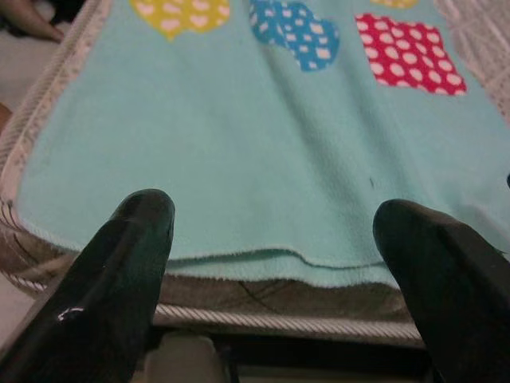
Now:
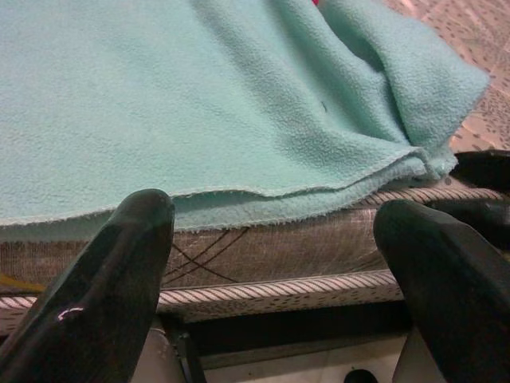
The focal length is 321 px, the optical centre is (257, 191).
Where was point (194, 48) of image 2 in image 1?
[270, 121]
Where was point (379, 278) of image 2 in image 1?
[399, 329]
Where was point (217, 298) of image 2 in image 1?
[263, 325]
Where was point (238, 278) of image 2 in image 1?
[282, 312]
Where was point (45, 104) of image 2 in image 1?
[162, 165]
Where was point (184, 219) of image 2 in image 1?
[252, 267]
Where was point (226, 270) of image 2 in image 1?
[274, 305]
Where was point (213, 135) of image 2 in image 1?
[279, 201]
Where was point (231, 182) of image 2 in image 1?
[289, 243]
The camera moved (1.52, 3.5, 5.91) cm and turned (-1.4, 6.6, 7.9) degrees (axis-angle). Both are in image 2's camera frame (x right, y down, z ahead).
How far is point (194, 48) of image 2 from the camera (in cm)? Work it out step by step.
Same point in image 1: (270, 121)
Lens distortion: small
Corrected for the turn = (270, 121) rotated by (1.4, -6.6, -7.9) degrees = (223, 114)
Shift in y = 114 − 48 = 66 px
Pixels from centre = 114 − 191 = -77 px
Depth = (focal length × move down − pixels from centre × move ahead) ÷ shift = (321 × 3.5 − (-77) × 5.91) ÷ 66 = (1123.5 − (-455.07)) ÷ 66 = 1578.57 ÷ 66 = 23.9 cm
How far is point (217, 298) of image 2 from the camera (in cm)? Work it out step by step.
Same point in image 1: (263, 325)
Lens distortion: small
Corrected for the turn = (263, 325) rotated by (1.4, -6.6, -7.9) degrees = (244, 317)
Shift in x = 244 − 217 = 27 px
Pixels from centre = 244 − 257 = -13 px
Depth = (focal length × move right − pixels from centre × move ahead) ÷ shift = (321 × 1.52 − (-13) × 5.91) ÷ 27 = (487.92 − (-76.83)) ÷ 27 = 564.75 ÷ 27 = 20.9 cm
